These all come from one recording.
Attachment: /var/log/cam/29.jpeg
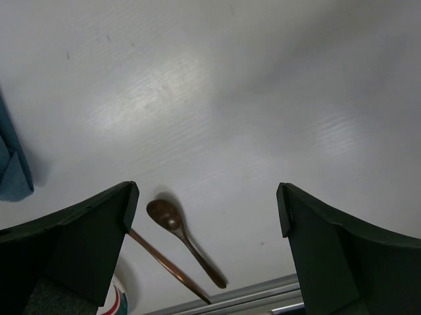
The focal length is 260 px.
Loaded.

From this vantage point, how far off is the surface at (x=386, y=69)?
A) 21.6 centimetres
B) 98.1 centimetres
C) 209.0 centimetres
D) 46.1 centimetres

A) 21.6 centimetres

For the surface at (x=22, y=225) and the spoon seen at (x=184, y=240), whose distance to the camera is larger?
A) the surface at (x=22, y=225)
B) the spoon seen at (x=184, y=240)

B) the spoon seen at (x=184, y=240)

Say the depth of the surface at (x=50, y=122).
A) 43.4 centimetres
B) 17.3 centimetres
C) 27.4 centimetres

C) 27.4 centimetres

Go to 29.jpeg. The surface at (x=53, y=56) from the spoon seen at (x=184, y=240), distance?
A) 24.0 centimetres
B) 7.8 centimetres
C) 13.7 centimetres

A) 24.0 centimetres

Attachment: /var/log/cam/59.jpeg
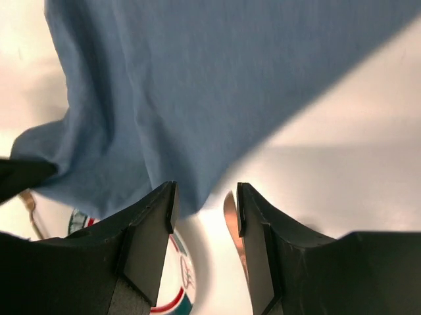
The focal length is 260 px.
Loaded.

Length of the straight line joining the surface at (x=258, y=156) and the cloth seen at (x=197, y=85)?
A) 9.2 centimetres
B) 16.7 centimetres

A) 9.2 centimetres

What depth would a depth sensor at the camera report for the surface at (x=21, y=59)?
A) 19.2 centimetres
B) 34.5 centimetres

B) 34.5 centimetres

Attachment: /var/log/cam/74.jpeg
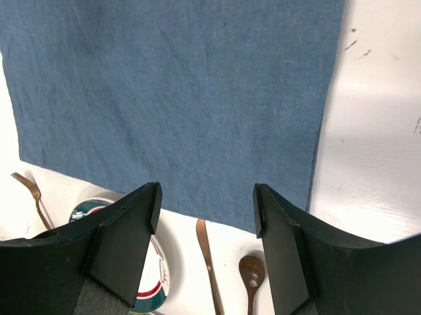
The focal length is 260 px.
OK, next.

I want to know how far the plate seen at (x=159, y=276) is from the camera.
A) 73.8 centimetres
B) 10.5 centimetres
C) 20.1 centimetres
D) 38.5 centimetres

D) 38.5 centimetres

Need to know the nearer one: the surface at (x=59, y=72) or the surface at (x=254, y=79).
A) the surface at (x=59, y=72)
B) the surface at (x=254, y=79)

B) the surface at (x=254, y=79)

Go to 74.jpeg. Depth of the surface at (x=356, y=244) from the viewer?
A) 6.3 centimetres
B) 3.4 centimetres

A) 6.3 centimetres

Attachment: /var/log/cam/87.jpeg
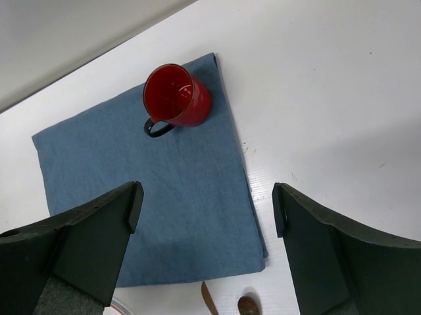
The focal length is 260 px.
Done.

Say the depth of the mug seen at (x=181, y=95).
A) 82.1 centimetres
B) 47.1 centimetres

B) 47.1 centimetres

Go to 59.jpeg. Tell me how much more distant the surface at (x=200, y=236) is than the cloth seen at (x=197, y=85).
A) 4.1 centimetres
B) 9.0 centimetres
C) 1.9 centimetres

A) 4.1 centimetres

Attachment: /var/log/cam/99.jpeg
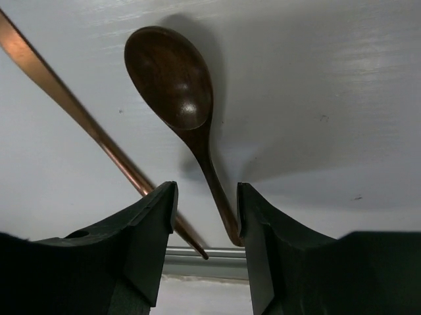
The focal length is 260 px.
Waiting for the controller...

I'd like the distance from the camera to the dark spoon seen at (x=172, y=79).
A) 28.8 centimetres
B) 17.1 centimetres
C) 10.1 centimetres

C) 10.1 centimetres

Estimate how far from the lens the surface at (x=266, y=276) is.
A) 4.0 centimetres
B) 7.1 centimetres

B) 7.1 centimetres

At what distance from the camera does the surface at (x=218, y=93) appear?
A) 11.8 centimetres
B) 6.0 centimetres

A) 11.8 centimetres

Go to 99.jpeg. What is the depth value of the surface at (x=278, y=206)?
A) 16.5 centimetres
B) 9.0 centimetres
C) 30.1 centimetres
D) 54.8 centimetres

A) 16.5 centimetres

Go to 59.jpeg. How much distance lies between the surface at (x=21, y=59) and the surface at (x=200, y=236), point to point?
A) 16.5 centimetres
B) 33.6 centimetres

B) 33.6 centimetres

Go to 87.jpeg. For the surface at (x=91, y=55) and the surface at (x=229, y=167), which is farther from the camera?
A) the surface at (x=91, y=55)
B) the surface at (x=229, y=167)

A) the surface at (x=91, y=55)

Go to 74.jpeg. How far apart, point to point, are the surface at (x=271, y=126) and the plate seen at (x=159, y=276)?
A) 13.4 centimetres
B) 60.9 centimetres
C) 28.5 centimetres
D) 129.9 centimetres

C) 28.5 centimetres

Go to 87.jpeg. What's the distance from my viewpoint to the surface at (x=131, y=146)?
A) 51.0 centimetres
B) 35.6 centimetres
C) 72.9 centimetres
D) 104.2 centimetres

A) 51.0 centimetres

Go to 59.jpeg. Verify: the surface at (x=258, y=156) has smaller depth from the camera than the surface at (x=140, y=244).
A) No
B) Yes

A) No

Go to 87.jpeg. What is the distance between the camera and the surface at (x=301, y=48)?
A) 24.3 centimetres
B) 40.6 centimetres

B) 40.6 centimetres

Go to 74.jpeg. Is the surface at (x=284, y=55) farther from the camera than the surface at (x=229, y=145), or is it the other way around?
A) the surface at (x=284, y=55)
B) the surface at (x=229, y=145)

B) the surface at (x=229, y=145)

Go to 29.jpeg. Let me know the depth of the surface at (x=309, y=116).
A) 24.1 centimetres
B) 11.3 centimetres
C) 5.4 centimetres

A) 24.1 centimetres

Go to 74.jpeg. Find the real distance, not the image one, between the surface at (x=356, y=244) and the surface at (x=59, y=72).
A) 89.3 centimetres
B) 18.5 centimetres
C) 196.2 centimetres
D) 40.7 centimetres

D) 40.7 centimetres

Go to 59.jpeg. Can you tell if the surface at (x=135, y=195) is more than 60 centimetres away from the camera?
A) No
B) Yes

A) No

